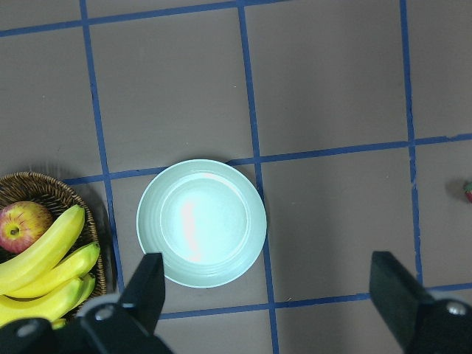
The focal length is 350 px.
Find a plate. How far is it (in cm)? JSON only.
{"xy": [200, 215], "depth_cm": 53.5}
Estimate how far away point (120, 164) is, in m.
0.535
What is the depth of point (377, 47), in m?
0.515
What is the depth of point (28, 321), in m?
0.094
